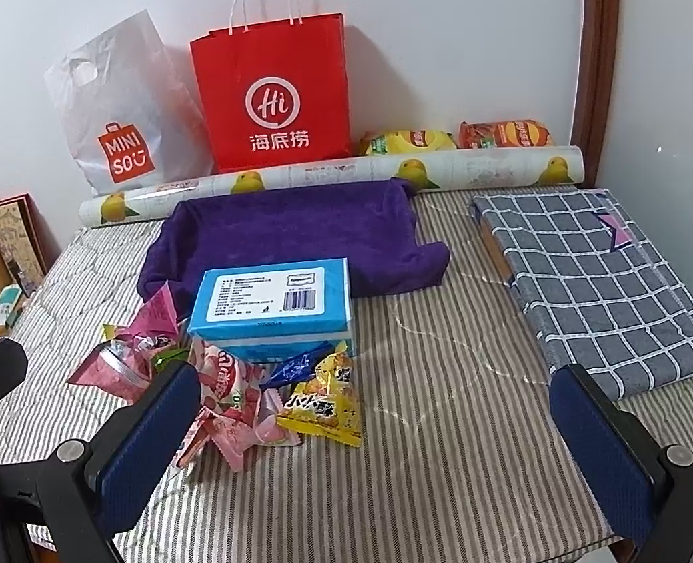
The depth of the spot at pixel column 305, row 191 is 598 mm.
Of the spot at pixel column 489, row 3 and the spot at pixel column 389, row 281, the lower depth value goes to the spot at pixel column 389, row 281.
The range from the camera to the spot at pixel column 58, row 125 is 665 mm.
The distance of the spot at pixel column 154, row 527 from the spot at pixel column 489, row 3 is about 845 mm.
The image puts the spot at pixel column 154, row 527 at a depth of 272 mm.
Taking depth into account, the spot at pixel column 58, row 125 and the spot at pixel column 389, row 281 are 764 mm apart.
In this photo, of the spot at pixel column 224, row 331 and the spot at pixel column 81, row 230, the one closer to the camera is the spot at pixel column 224, row 331.
